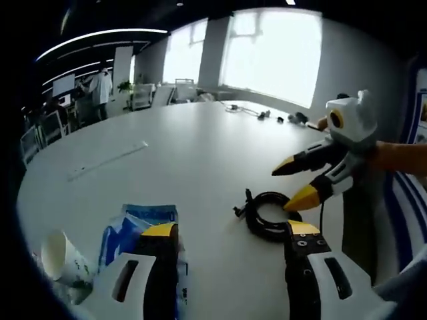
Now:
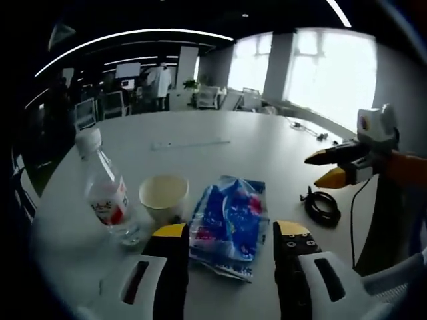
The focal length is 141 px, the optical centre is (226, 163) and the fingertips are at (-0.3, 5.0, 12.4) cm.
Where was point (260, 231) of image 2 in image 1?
[180, 281]
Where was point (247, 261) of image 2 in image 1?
out of view
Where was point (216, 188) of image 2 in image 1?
[113, 230]
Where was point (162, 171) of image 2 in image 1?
[74, 207]
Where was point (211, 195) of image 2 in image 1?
[109, 241]
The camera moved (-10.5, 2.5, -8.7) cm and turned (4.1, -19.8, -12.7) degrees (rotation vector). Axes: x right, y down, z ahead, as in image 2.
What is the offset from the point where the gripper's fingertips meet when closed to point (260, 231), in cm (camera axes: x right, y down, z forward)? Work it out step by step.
In image 1: (180, 281)
Lens distortion: too large to triangulate
Estimated depth ≈ 21.6 cm
Right of the camera ≈ 5.9 cm
Down from the camera ≈ 11.5 cm
Offset = (right, down, depth) - fingertips = (5.9, 11.5, 21.6) - (-0.3, 5.0, 12.4) = (6.2, 6.5, 9.2) cm
Would closing now pinch that exact spot? no
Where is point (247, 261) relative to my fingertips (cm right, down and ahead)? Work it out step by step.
In image 1: out of view, so can't triangulate
Estimated depth ≈ 16.6 cm
Right of the camera ≈ 3.1 cm
Down from the camera ≈ 14.0 cm
Offset = (right, down, depth) - fingertips = (3.1, 14.0, 16.6) - (-0.3, 5.0, 12.4) = (3.4, 9.0, 4.2) cm
Would closing now pinch that exact spot? no
